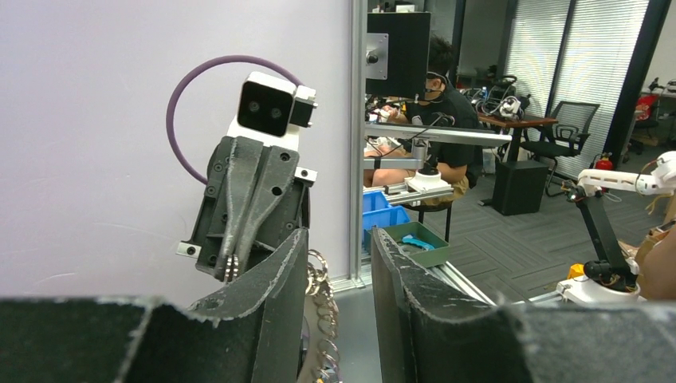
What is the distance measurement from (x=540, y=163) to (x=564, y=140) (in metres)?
0.78

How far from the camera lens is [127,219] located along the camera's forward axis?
0.72m

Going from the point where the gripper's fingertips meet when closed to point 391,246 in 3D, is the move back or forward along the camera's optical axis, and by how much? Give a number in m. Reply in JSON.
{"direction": "back", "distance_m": 0.032}

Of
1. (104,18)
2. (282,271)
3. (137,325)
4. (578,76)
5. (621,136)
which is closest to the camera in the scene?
(137,325)

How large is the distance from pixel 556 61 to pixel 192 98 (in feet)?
14.60

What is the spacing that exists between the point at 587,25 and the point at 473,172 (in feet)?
10.73

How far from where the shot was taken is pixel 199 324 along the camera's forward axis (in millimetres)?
41

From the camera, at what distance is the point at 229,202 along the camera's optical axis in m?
0.21

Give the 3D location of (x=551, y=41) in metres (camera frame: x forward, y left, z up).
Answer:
(3.960, -2.413, 1.757)

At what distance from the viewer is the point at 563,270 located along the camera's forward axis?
2303 millimetres

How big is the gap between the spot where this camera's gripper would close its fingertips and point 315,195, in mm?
704

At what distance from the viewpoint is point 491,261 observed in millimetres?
2418

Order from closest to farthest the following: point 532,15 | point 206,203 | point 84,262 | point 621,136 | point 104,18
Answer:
point 206,203
point 104,18
point 84,262
point 621,136
point 532,15

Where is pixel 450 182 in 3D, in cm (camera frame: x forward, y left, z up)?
(156.0, -48.2, 4.5)

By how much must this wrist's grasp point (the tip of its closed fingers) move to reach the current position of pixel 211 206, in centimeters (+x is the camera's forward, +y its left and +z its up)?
(10.9, 9.7, 0.8)

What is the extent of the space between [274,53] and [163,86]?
22.5 cm

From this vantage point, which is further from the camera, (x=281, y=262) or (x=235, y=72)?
(x=235, y=72)

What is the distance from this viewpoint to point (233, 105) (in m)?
0.72

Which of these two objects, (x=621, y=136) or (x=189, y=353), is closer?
(x=189, y=353)

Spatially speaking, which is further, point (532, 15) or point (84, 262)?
point (532, 15)

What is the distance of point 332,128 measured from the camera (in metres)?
0.80

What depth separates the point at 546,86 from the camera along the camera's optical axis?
13.293 ft

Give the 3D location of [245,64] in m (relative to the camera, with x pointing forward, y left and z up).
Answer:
(0.697, 0.200, 0.260)

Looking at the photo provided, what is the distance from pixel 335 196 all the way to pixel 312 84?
27.7 cm

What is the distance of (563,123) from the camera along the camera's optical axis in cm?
361.9

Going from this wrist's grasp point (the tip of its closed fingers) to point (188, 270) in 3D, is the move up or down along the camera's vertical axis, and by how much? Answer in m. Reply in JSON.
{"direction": "down", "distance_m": 0.166}

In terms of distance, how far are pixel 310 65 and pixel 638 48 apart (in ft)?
13.11
